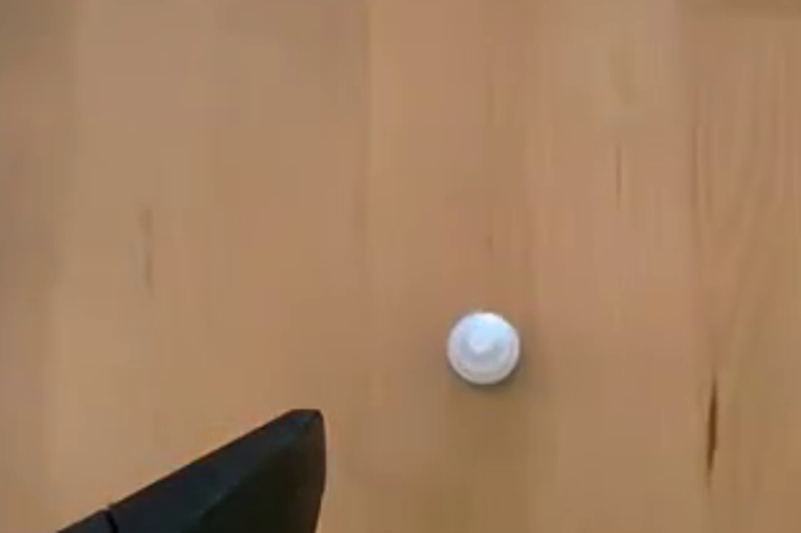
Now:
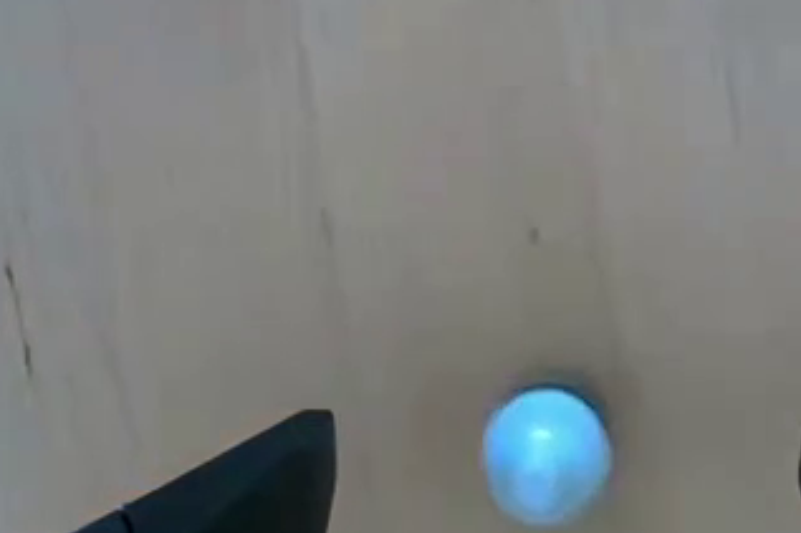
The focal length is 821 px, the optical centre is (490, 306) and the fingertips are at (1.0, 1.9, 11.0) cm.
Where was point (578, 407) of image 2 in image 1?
[508, 320]
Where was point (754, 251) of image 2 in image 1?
[620, 265]
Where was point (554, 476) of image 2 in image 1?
[492, 342]
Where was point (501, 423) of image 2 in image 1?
[464, 319]
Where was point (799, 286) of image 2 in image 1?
[644, 289]
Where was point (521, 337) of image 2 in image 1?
[473, 297]
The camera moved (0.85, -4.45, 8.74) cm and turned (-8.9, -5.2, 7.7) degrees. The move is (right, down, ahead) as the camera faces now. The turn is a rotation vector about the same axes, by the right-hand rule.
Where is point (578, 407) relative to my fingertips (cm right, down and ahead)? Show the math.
Match in image 1: (508, 320)
Lens distortion: small
With the camera's turn undone = (508, 320) rotated by (8.9, 5.2, -7.7) degrees = (576, 184)
Shift in y = 184 - 407 = -223 px
Pixels from centre = 184 - 306 = -122 px
Depth = (focal length · move down - pixels from centre · move ahead) / shift = (821 · (-4.45) - (-122) · 8.74) / (-223) = (-3653.45 - (-1066.28)) / (-223) = -2587.17 / (-223) = 11.6 cm
Right of the camera = (x - centre x) · depth / focal length = (578 - 490) · 11.6 / 821 = 1.2 cm
Down from the camera = (y - centre y) · depth / focal length = (407 - 306) · 11.6 / 821 = 1.4 cm
From the fingertips = (right, down, depth) - fingertips = (1.2, 1.4, 11.6) - (1.0, 1.9, 11.0) = (0.2, -0.5, 0.6) cm
Between the fingers? maybe
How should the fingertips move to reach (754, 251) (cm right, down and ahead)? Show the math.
Match in image 1: (620, 265)
Lens distortion: small
With the camera's turn undone = (620, 265) rotated by (8.9, 5.2, -7.7) degrees = (686, 110)
Shift in y = 110 - 251 = -141 px
Pixels from centre = 110 - 306 = -196 px
Depth = (focal length · move down - pixels from centre · move ahead) / shift = (821 · (-4.45) - (-196) · 8.74) / (-141) = (-3653.45 - (-1713.04)) / (-141) = -1940.41 / (-141) = 13.8 cm
Right of the camera = (x - centre x) · depth / focal length = (754 - 490) · 13.8 / 821 = 4.4 cm
Down from the camera = (y - centre y) · depth / focal length = (251 - 306) · 13.8 / 821 = -0.9 cm
From the fingertips = (right, down, depth) - fingertips = (4.4, -0.9, 13.8) - (1.0, 1.9, 11.0) = (3.4, -2.8, 2.8) cm
Between the fingers? no
